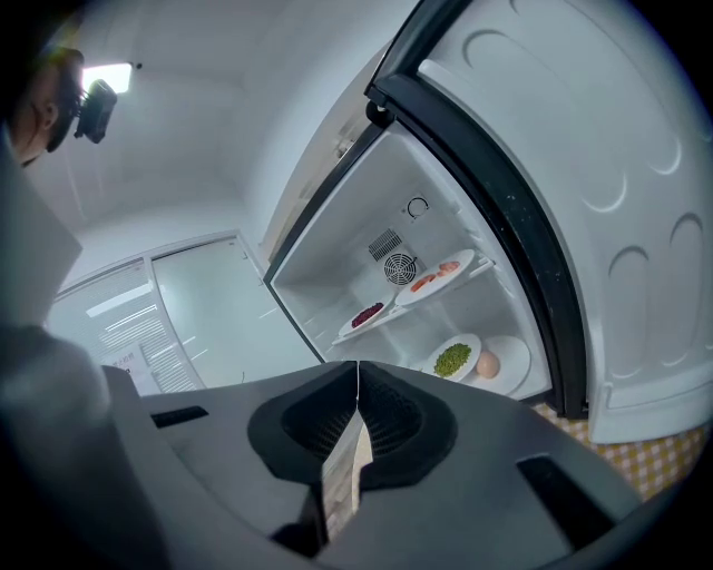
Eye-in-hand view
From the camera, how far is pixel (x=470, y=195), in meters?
0.129 meters
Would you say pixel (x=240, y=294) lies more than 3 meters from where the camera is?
no
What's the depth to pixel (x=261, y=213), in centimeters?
162.4 centimeters
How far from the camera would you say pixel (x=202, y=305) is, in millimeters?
1111 millimeters
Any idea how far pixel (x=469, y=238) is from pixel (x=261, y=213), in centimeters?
195.8 centimeters
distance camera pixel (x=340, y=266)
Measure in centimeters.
49.3 centimeters
